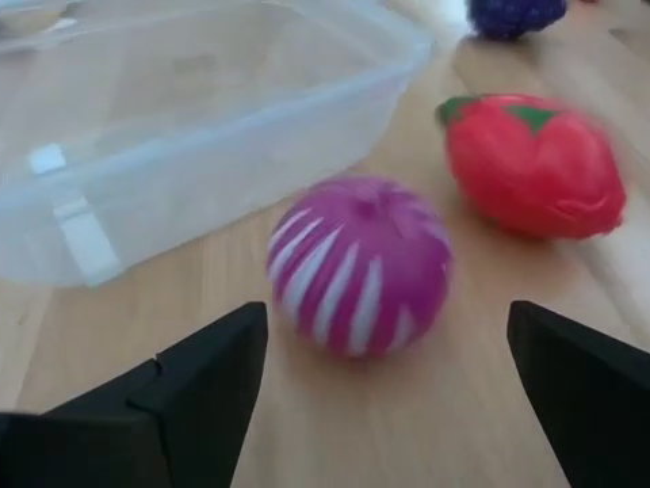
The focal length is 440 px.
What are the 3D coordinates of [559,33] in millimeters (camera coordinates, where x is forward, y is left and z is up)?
(307, -171, 153)

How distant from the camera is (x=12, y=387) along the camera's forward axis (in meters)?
0.127

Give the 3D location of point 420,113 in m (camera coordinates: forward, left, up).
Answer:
(0.228, -0.050, 0.069)

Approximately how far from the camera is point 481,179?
15.2cm

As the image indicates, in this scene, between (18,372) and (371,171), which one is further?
(371,171)

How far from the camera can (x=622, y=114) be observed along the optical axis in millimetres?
237

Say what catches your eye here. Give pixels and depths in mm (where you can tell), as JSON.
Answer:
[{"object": "large red strawberry", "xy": [536, 161], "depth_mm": 140}, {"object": "clear tupperware", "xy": [118, 122]}]

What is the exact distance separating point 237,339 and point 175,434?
2.4cm

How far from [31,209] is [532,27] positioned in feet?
0.976

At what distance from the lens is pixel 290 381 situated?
12.9 cm

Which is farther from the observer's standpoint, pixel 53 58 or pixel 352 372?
pixel 53 58

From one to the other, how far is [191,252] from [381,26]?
0.115 m

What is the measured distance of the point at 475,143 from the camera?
5.90 inches

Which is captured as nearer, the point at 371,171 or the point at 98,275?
the point at 98,275

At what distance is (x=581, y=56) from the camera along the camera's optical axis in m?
0.285

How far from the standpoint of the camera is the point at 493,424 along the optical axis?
0.122 metres

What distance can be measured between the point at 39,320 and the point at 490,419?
0.460 ft

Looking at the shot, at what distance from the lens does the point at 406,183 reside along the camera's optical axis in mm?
191
